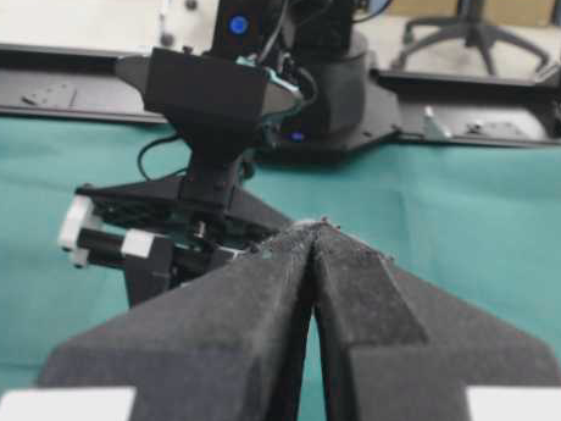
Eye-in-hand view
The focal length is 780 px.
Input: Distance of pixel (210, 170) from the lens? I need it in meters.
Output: 0.420
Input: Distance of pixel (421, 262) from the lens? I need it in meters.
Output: 0.605
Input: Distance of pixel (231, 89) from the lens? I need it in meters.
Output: 0.378
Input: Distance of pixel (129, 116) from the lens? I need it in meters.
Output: 0.776
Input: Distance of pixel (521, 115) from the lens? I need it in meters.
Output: 0.850
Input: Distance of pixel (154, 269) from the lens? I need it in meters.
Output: 0.389
